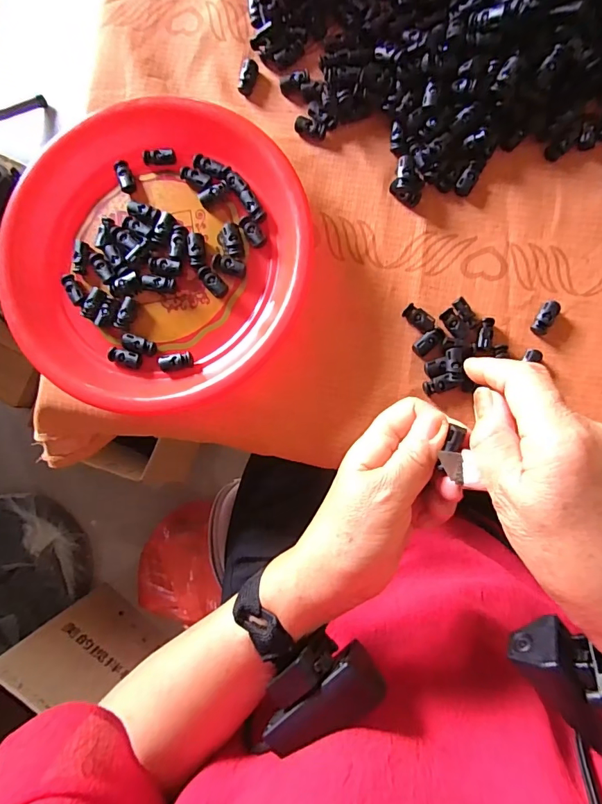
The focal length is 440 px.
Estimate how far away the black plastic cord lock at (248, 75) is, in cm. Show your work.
Endpoints: (253, 59), (242, 95)
Physical span ≈ 3.4 cm
Span in the image = sqrt((253 - 242)^2 + (95 - 59)^2) = 38 px
Depth = focal length * physical span / span in the image = 440 * 3.4 / 38 = 39.4 cm
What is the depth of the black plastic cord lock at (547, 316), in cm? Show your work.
Endpoints: (556, 301), (534, 334)
Physical span ≈ 3.3 cm
Span in the image = sqrt((556 - 534)^2 + (334 - 301)^2) = 40 px
Depth = focal length * physical span / span in the image = 440 * 3.3 / 40 = 36.3 cm
